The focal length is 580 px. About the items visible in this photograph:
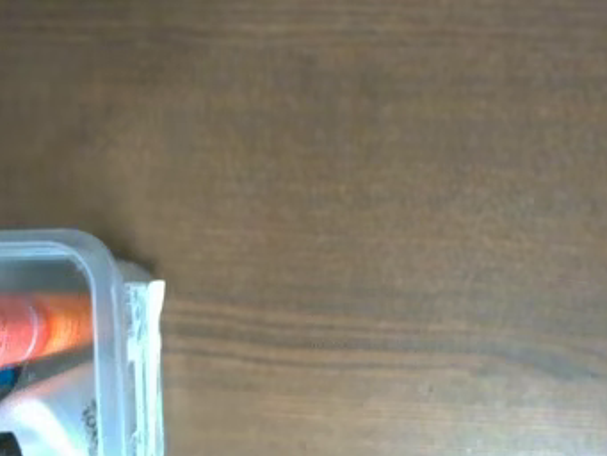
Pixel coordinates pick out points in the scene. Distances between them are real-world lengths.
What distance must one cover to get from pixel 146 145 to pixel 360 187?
4.65 inches

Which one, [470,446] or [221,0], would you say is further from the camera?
[221,0]

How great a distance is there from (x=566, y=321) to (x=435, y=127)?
0.124 metres

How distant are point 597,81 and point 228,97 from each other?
197mm

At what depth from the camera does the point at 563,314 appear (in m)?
0.301

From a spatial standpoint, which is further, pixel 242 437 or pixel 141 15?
pixel 141 15

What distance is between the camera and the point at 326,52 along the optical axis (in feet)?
1.039

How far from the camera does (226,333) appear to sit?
30.6cm

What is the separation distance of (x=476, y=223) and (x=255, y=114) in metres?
0.131

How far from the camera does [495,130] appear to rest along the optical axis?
0.310 meters

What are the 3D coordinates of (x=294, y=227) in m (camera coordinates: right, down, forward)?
(-0.005, 0.000, 0.309)

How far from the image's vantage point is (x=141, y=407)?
24.9 cm

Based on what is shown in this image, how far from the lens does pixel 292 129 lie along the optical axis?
31.4 centimetres

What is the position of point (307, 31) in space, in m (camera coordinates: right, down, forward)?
(0.002, -0.106, 0.318)

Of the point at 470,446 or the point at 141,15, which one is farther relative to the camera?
the point at 141,15

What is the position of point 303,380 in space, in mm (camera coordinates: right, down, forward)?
(0, 81, 303)

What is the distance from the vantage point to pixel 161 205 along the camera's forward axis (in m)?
0.313

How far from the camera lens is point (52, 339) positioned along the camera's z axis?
0.757 ft

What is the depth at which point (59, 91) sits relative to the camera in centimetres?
32.0

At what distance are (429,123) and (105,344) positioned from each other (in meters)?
0.199

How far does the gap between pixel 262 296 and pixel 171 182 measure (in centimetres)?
7.9
